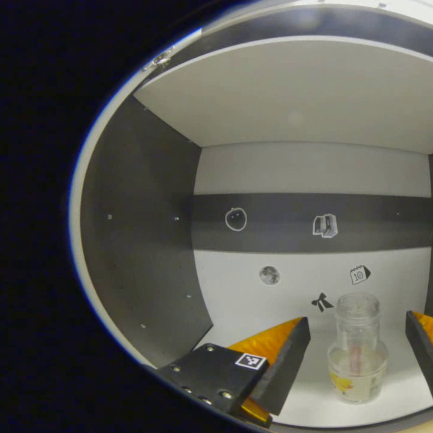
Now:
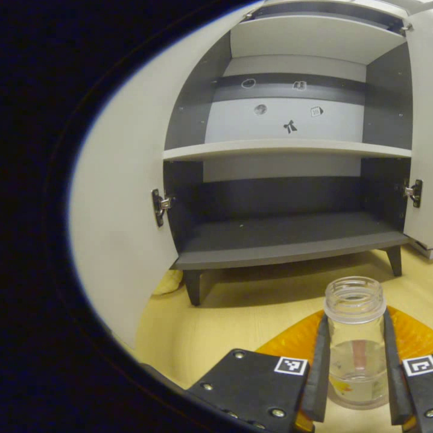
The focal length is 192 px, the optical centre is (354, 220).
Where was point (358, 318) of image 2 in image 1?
moved
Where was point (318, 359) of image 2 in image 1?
on the gripper
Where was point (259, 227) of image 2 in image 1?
hidden
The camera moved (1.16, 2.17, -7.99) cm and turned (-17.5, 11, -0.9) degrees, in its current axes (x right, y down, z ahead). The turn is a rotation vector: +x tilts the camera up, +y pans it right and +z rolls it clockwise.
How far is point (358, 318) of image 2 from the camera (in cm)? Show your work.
Same point in image 1: it moved, so can't triangulate
Depth by eye: about 10.2 cm
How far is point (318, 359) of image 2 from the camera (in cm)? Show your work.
Same point in image 1: it moves with the camera, so can't triangulate
Depth by eye: about 7.0 cm
